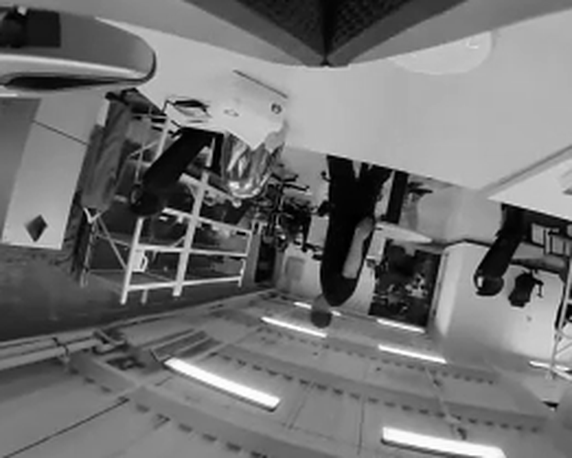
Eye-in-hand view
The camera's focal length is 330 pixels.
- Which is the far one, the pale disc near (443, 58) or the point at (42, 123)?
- the point at (42, 123)
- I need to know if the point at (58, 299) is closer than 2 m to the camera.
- no
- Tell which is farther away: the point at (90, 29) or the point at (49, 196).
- the point at (49, 196)
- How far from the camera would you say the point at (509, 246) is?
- 1.87 m
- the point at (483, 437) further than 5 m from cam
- no
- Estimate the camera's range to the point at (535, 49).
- 0.30 m
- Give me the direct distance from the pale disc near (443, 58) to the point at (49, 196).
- 2.65 m
